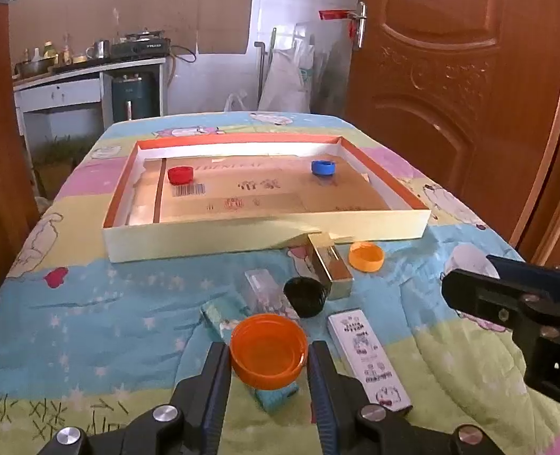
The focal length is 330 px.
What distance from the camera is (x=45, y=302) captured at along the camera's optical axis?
19.1 cm

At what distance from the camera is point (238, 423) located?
14.4 cm

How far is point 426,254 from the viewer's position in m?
0.284

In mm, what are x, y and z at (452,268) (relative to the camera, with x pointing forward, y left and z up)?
(143, -84, -18)

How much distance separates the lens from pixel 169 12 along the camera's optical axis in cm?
168.8

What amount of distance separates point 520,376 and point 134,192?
1.340 ft

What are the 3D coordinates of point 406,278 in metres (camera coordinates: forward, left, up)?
(0.257, -0.107, -0.041)

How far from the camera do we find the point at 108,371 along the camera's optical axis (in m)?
0.157

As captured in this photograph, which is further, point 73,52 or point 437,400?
point 73,52

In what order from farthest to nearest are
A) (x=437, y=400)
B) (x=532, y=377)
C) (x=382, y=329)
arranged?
(x=382, y=329) → (x=437, y=400) → (x=532, y=377)

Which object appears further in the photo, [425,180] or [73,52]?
[73,52]

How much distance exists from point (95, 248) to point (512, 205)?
72.4 cm

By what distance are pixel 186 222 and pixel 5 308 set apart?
16.4 cm

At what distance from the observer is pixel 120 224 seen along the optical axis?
0.273 m

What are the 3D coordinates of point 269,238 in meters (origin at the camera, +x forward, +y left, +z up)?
(0.268, 0.008, -0.009)

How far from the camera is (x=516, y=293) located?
0.338 ft

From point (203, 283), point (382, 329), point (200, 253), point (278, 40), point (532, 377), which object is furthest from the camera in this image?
point (278, 40)

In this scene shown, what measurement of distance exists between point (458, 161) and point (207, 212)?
2.158 feet

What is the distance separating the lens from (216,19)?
1.803 metres

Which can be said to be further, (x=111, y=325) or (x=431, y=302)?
(x=431, y=302)

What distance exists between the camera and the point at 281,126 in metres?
0.630

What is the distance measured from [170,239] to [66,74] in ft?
5.411

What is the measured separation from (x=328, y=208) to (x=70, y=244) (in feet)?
0.848
